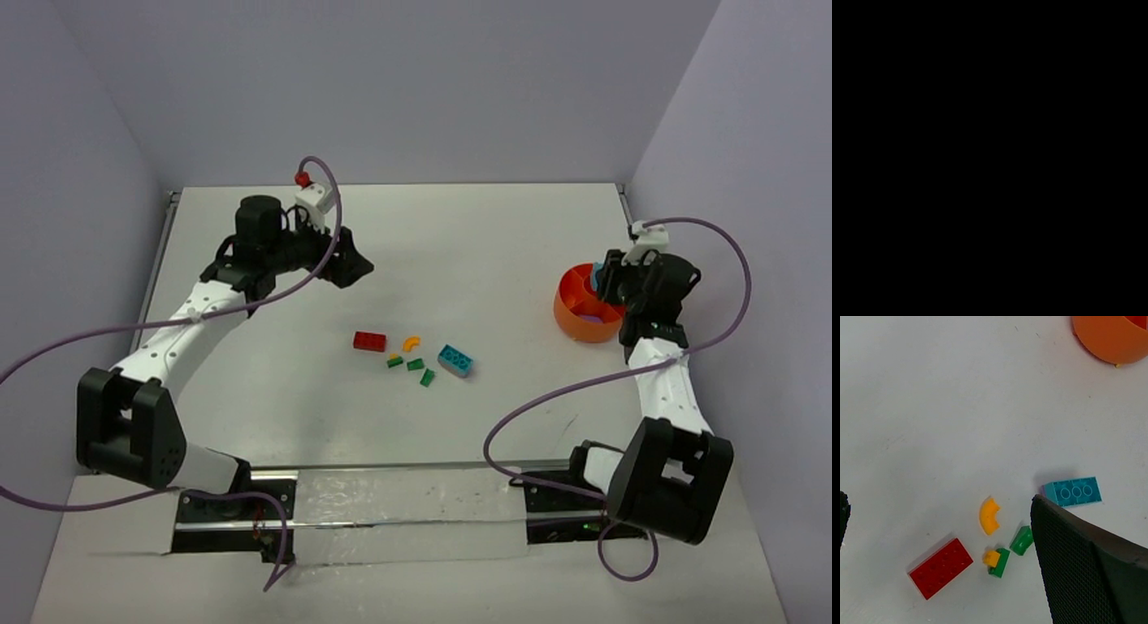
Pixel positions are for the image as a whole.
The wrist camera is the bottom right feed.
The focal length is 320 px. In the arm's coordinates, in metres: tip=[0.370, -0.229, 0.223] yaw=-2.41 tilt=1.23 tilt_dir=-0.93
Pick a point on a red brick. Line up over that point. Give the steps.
Red brick: at (941, 568)
Spot straight below the gripper: (895, 539)
Offset right in the picture ≈ 0.047 m
Offset up in the picture ≈ -0.030 m
Picture right, in the arm's axes = (cos(yaw), sin(yaw)) = (cos(-2.41), sin(-2.41)) = (-0.744, -0.668)
Picture up, in the arm's axes = (-sin(yaw), cos(yaw)) = (0.668, -0.744)
Move = offset right × picture right + offset up × picture up = 0.047 × (-0.744, -0.668) + (-0.030) × (0.668, -0.744) = (-0.055, -0.009) m
Goal = tip + move = (0.370, -0.229) + (-0.055, -0.009) = (0.315, -0.238) m
Distance to move = √((-0.055)² + (-0.009)²) = 0.056 m
Lined up before the move (within 0.02 m)? 0.056 ≥ 0.02, so no
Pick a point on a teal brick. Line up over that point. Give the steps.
Teal brick: at (1073, 492)
Spot straight below the gripper: (895, 539)
Offset right in the picture ≈ 0.204 m
Offset up in the picture ≈ 0.058 m
Picture right, in the arm's axes = (cos(yaw), sin(yaw)) = (cos(-2.41), sin(-2.41)) = (-0.744, -0.668)
Picture up, in the arm's axes = (-sin(yaw), cos(yaw)) = (0.668, -0.744)
Move = offset right × picture right + offset up × picture up = 0.204 × (-0.744, -0.668) + 0.058 × (0.668, -0.744) = (-0.113, -0.179) m
Goal = tip + move = (0.370, -0.229) + (-0.113, -0.179) = (0.257, -0.408) m
Distance to move = √((-0.113)² + (-0.179)²) = 0.212 m
Lined up before the move (within 0.02 m)? 0.212 ≥ 0.02, so no
